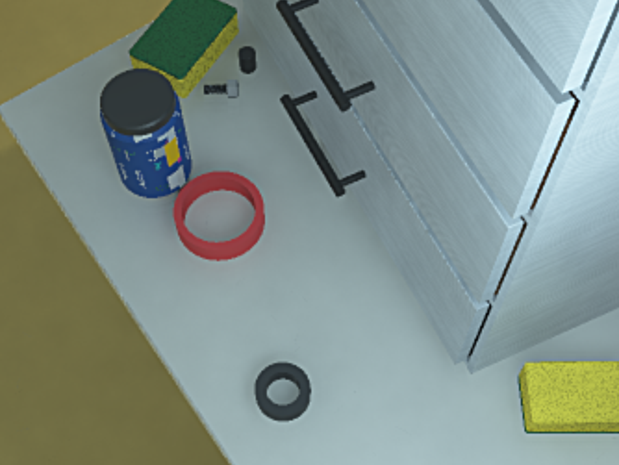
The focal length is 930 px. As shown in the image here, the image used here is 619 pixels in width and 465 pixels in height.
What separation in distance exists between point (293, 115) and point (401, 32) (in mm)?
261

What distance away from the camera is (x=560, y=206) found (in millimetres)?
626

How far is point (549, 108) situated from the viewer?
53.9 centimetres

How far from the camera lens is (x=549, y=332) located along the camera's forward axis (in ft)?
2.899

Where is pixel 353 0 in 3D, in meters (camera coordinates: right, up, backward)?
(0.033, 0.184, -0.754)

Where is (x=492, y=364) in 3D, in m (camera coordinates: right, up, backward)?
(0.170, -0.124, -0.889)

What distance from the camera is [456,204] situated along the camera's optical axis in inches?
28.38

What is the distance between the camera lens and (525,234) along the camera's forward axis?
0.659 metres

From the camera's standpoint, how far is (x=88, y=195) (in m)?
0.981

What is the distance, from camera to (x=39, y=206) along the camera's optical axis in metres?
1.720

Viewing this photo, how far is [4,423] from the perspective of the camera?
1.514 metres

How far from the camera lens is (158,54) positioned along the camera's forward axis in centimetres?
102.2

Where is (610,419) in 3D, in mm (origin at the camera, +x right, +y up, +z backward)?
(259, -163, -829)
